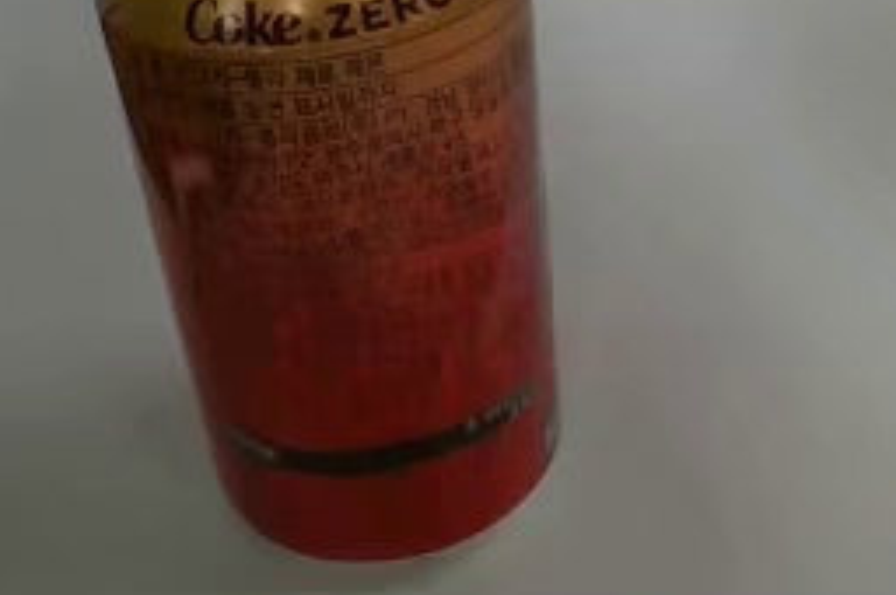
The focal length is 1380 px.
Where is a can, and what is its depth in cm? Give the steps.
Position in the image: (334, 180)
Edges: (146, 186), (537, 162)
Size in pixels = √((537 − 146)² + (186 − 162)²) = 392 px
Physical size ≈ 6.1 cm
Distance from the camera = focal length × physical size / size in pixels = 1380 × 6.1 / 392 = 21.5 cm
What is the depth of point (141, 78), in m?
0.196
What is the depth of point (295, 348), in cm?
21.3
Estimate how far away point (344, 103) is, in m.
0.189
